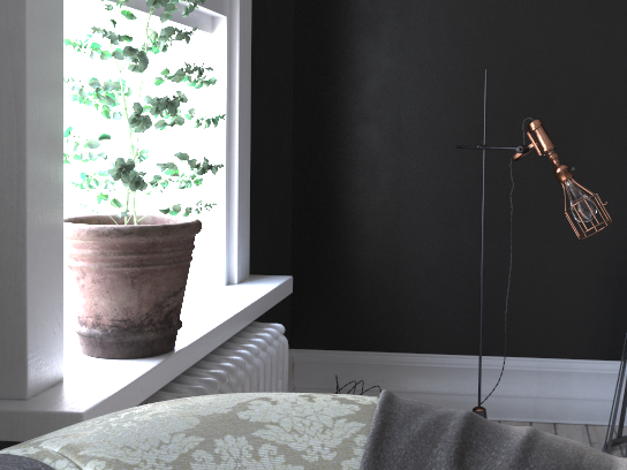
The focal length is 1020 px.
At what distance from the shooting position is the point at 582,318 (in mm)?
5196

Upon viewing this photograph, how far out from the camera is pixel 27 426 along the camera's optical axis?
2191 millimetres

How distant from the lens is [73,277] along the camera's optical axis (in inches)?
104

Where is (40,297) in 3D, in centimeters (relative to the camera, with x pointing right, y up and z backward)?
(-59, -13, -231)

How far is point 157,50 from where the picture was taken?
277 cm

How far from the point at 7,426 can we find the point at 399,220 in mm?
3341

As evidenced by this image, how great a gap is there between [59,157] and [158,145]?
1.57 meters

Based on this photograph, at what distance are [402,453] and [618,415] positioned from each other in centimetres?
418

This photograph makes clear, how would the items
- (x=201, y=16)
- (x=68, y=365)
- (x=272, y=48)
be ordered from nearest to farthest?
(x=68, y=365) < (x=201, y=16) < (x=272, y=48)

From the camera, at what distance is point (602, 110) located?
5.07 meters

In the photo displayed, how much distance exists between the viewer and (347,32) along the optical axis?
5.28m

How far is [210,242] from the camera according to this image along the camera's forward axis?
3.83m

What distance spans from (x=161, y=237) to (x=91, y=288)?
0.71 feet

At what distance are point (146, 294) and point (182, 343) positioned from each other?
0.27 m

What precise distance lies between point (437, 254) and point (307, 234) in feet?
2.28

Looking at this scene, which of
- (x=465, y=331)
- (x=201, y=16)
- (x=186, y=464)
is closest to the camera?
(x=186, y=464)

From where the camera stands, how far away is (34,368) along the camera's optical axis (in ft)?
7.51

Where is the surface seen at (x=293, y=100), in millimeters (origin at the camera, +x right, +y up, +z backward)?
(-105, 706, -5375)

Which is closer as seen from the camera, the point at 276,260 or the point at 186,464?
the point at 186,464

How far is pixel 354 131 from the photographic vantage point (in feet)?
17.5

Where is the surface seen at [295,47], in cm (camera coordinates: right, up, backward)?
(-9, 98, -534)

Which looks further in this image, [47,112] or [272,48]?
[272,48]

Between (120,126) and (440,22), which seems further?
(440,22)
